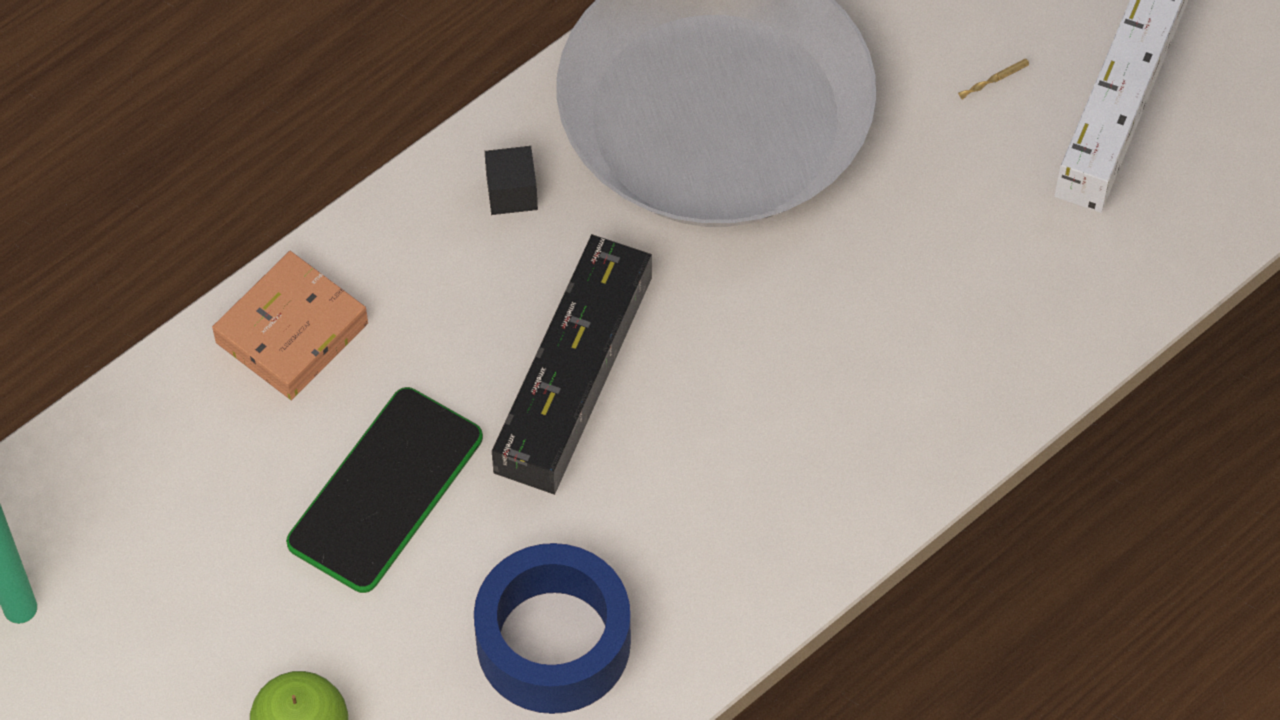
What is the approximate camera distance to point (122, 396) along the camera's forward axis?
8.248 feet

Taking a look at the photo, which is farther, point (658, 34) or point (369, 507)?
point (658, 34)

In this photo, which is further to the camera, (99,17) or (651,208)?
(99,17)

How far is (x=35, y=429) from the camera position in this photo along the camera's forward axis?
250.1 cm

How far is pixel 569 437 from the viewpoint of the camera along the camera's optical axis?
2456 mm

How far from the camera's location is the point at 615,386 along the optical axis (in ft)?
8.259

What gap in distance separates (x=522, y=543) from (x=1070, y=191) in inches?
19.47

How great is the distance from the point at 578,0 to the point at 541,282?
1.142 metres

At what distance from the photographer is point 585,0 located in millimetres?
3655

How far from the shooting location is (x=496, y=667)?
2362mm

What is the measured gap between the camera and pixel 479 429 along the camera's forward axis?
8.174 ft

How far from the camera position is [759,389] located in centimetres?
251.6

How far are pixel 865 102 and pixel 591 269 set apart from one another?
25.1 centimetres

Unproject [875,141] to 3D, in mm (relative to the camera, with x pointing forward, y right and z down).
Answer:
(2619, 178, -166)

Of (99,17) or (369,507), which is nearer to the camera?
(369,507)

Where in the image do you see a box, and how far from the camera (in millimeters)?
(290, 325), 2512 millimeters

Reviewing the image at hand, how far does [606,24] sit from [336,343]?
0.335 meters

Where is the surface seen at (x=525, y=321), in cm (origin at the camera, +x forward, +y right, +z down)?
(254.4, -8.4, -2.8)
